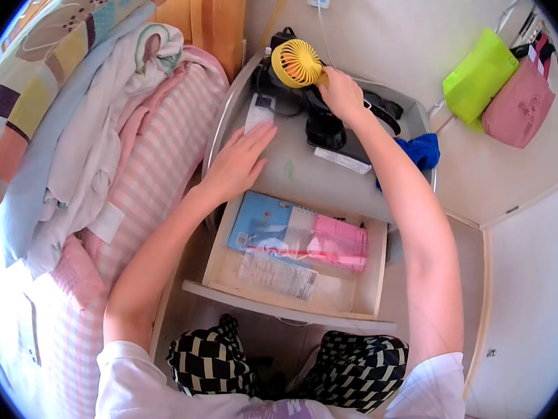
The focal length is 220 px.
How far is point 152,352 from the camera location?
34.2cm

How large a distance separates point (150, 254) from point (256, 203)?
1.245 feet

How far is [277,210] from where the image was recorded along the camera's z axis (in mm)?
602

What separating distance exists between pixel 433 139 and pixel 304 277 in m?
0.484

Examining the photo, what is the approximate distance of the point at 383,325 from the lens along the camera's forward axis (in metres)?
0.368

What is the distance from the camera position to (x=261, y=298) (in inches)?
20.48

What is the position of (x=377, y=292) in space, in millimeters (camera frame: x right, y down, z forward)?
(236, 199, 450)

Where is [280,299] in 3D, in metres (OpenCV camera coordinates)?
(0.003, 0.232, 0.521)

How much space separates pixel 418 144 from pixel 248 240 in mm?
491

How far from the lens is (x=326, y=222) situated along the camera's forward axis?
579 millimetres

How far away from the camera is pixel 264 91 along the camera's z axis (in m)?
0.483

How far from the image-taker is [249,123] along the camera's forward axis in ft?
1.294

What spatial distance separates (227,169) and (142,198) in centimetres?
14.9

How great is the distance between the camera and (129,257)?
272 millimetres

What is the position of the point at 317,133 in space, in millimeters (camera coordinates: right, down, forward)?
(72, -142, 382)

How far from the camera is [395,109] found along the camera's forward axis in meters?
0.522
